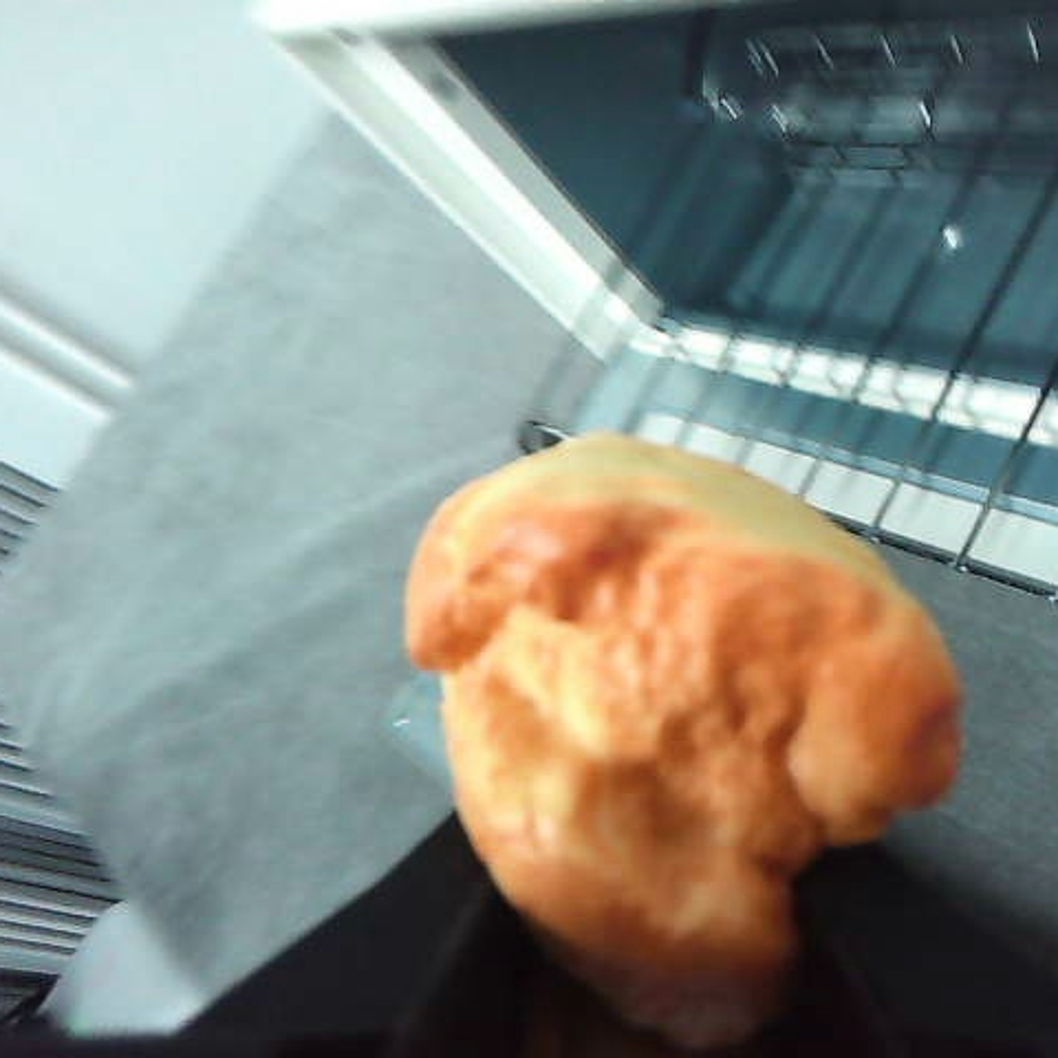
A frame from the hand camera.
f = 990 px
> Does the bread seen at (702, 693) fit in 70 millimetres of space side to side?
Yes
